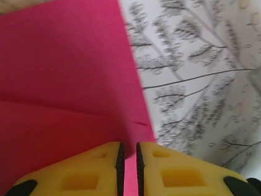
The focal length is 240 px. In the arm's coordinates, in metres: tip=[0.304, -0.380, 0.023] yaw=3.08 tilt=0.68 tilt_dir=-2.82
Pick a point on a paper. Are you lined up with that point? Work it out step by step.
Paper: pixel (31, 100)
Where the gripper would land if lowered vertically: (126, 148)
Error right in the picture ≈ -0.034 m
Error up in the picture ≈ 0.028 m
Picture right, in the arm's axes = (cos(yaw), sin(yaw)) = (cos(3.08), sin(3.08)) = (-0.998, 0.062)
Picture up, in the arm's axes = (-sin(yaw), cos(yaw)) = (-0.062, -0.998)
Move = error right · picture right + error up · picture up = -0.034 · (-0.998, 0.062) + 0.028 · (-0.062, -0.998) = (0.032, -0.030) m
Target = tip + move = (0.304, -0.380) + (0.032, -0.030) = (0.336, -0.410) m
Distance to move = √(0.032² + (-0.030)²) = 0.044 m
Lined up (within 0.02 m)? 0.044 ≥ 0.02, so no
